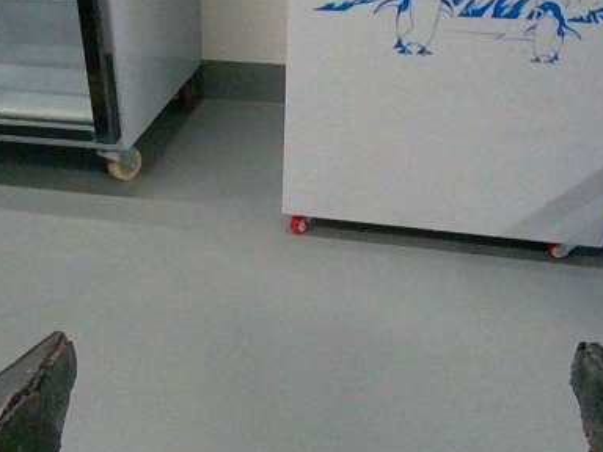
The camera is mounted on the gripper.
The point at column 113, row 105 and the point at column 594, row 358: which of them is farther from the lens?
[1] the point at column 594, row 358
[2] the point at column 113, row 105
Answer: 2
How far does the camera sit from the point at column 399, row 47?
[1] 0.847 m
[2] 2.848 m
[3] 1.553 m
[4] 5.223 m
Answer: 1
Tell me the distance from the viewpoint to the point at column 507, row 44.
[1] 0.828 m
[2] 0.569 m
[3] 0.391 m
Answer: 1
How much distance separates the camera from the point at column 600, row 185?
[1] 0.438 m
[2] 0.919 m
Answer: 2
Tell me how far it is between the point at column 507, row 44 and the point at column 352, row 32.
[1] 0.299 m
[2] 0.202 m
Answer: 2
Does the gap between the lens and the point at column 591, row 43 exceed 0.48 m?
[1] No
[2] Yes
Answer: 2
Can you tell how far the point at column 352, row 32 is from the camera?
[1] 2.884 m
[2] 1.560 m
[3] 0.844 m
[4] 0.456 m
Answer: 3
